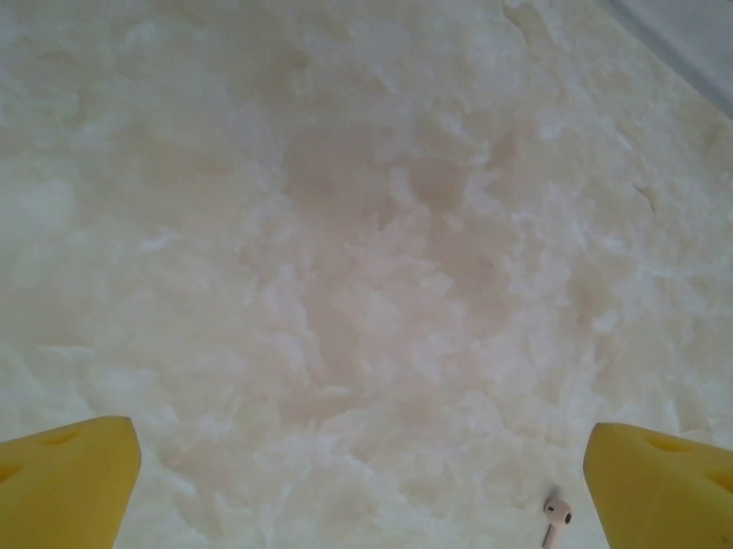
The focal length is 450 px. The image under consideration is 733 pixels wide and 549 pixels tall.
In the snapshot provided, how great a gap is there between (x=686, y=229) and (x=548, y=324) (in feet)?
0.516

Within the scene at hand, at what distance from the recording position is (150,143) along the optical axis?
0.222m

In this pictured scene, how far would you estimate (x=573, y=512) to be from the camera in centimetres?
28.7

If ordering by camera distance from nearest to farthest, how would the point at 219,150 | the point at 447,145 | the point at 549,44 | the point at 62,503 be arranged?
the point at 62,503
the point at 219,150
the point at 447,145
the point at 549,44

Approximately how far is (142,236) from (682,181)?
1.268 feet

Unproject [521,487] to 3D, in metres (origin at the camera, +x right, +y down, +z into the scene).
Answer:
(0.100, 0.129, 0.276)

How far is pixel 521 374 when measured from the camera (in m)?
0.283

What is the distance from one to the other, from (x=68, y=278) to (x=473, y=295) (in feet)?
0.709

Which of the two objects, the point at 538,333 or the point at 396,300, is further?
the point at 538,333

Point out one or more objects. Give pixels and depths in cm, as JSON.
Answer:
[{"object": "pale earbud", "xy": [557, 511], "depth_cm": 27.1}]

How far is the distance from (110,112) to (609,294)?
1.068 ft

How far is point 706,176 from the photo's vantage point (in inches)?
14.17

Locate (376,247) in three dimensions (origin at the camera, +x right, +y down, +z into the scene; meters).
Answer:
(0.010, -0.017, 0.257)

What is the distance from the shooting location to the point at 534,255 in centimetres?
29.5

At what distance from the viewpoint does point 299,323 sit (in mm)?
239

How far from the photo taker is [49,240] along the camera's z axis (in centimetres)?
20.3

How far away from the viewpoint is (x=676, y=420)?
325 millimetres

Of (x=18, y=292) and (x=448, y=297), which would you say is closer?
(x=18, y=292)
